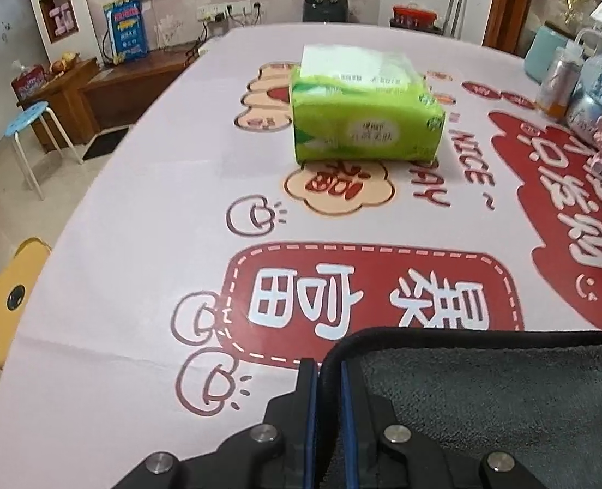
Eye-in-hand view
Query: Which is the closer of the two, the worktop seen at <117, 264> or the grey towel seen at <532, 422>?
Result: the grey towel
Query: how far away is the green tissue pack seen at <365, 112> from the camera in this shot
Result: 26.2 cm
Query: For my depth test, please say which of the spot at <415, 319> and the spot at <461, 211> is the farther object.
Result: the spot at <461, 211>
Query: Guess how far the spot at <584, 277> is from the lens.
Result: 21.7 cm
